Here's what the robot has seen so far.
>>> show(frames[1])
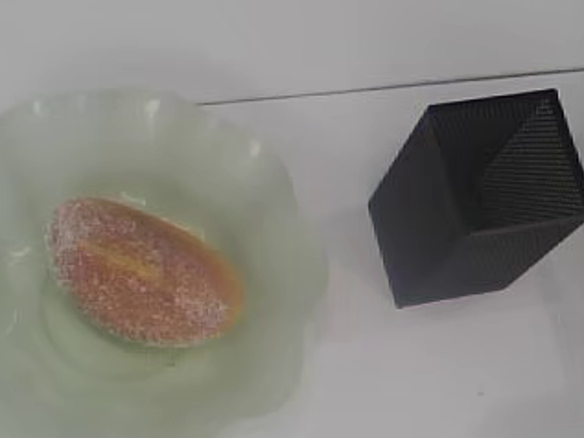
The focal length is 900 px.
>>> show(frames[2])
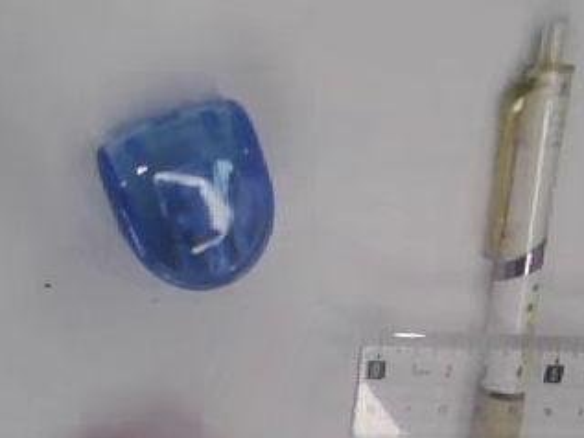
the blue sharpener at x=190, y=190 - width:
36 millimeters
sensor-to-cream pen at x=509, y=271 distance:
234 millimeters
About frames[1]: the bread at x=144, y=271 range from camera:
465 millimeters
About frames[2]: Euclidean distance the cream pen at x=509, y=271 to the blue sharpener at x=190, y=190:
89 millimeters
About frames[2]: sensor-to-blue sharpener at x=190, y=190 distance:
202 millimeters
